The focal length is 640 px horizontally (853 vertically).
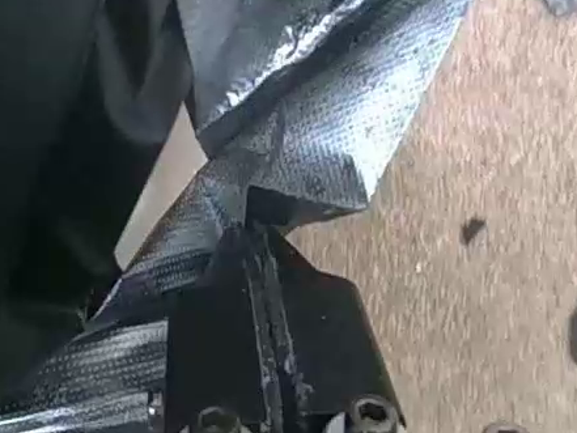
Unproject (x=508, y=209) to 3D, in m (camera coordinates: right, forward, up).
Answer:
(0.119, 0.367, 0.002)

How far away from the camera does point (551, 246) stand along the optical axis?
14.21 inches

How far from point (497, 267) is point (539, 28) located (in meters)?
0.123

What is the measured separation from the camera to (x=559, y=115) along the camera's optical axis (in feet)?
1.273

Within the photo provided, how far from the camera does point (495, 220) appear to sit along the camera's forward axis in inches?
14.36

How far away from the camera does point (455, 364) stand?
1.104ft

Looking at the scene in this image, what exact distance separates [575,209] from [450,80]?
0.087 metres

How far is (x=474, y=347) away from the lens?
0.340 m

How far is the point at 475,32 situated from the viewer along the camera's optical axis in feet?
1.326

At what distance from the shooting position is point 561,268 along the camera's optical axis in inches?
14.03

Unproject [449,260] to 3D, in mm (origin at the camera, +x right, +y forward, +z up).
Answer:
(85, 356, -18)

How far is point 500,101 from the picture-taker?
1.280 ft

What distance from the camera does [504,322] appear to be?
34.6 centimetres

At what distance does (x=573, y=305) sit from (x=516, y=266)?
0.031 m

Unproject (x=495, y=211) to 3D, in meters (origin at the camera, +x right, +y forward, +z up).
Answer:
(0.112, 0.366, 0.002)
